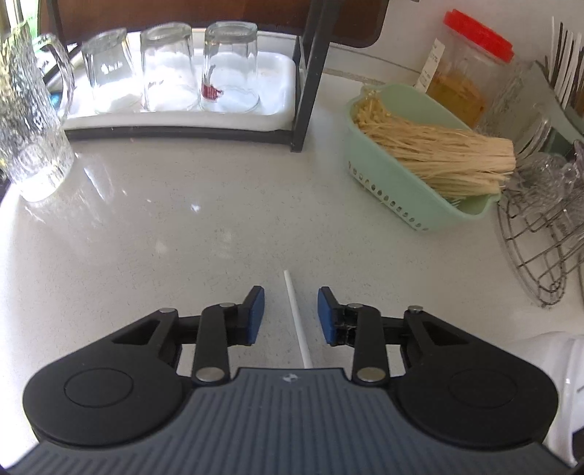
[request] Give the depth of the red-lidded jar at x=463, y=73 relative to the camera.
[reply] 21.8 centimetres.
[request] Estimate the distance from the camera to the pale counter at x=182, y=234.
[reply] 18.8 centimetres.
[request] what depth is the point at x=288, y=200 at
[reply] 21.6 centimetres.
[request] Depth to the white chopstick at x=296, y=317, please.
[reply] 17.1 centimetres.
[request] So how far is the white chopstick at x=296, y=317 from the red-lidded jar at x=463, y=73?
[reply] 29.6 centimetres.
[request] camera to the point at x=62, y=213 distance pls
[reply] 17.5 centimetres.
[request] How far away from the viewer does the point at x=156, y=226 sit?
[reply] 18.7 centimetres.
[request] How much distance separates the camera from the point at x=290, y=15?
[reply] 19.8 centimetres.
